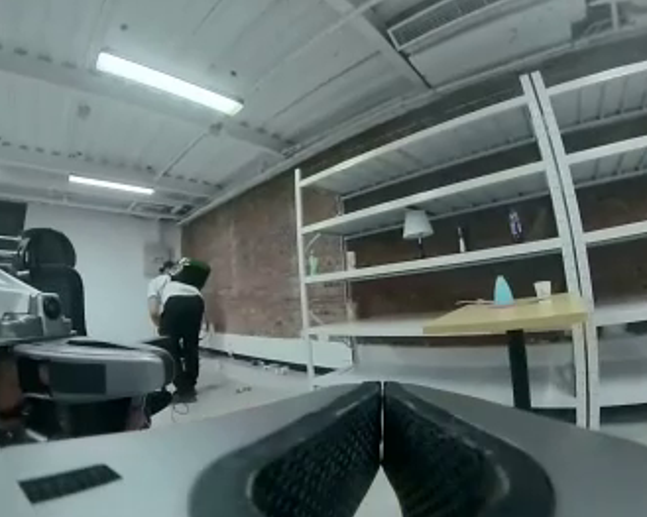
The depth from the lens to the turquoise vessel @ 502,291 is 1.16m.
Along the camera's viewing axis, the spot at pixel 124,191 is 4.69m out.
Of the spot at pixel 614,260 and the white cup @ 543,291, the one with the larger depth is the spot at pixel 614,260.
